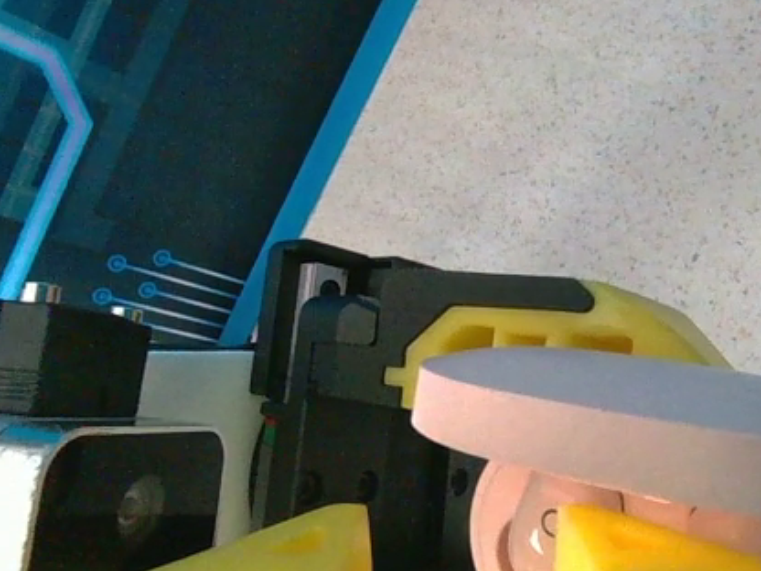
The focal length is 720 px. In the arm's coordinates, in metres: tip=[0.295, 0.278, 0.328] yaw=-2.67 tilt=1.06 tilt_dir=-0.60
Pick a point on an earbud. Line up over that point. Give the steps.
Earbud: pixel (535, 518)
Spot straight below the gripper: (510, 543)
Gap right in the image ≈ 0.005 m
Gap up in the image ≈ 0.003 m
Image right, in the arm's axes = (cos(yaw), sin(yaw)) = (cos(-2.67), sin(-2.67)) = (-0.891, -0.454)
Image up, in the arm's axes = (-sin(yaw), cos(yaw)) = (0.454, -0.891)
Move = gap right × image right + gap up × image up = 0.005 × (-0.891, -0.454) + 0.003 × (0.454, -0.891) = (-0.003, -0.005) m
Goal = tip + move = (0.295, 0.278) + (-0.003, -0.005) = (0.292, 0.273) m
Distance to move = √((-0.003)² + (-0.005)²) = 0.006 m
Lined up already (within 0.02 m)? 0.006 < 0.02, so yes
